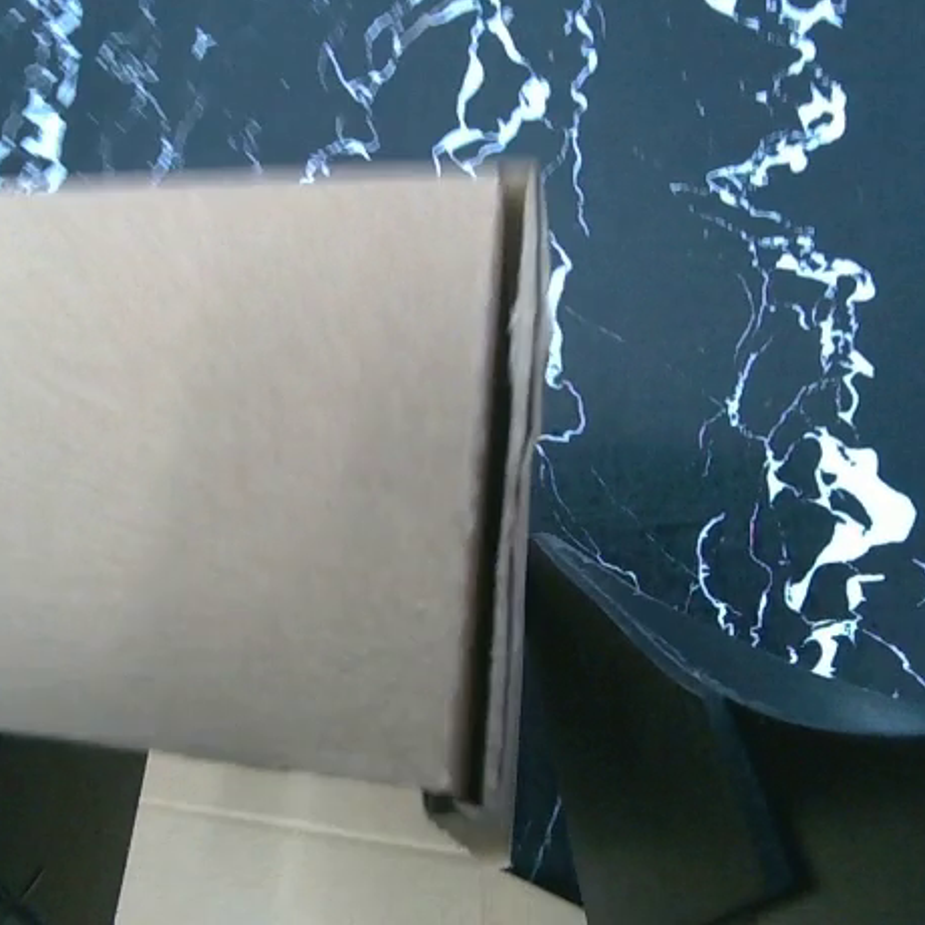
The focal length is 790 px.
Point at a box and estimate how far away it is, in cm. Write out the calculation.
Position in the image: (121, 463)
Edge pixels: (125, 183), (125, 745)
Apparent size = 745 - 183 = 562 px
True size ~ 5.8 cm
Depth = focal length * true size / apparent size = 790 * 5.8 / 562 = 8.2 cm
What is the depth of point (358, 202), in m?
0.08
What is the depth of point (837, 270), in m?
0.26
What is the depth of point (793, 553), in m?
0.23
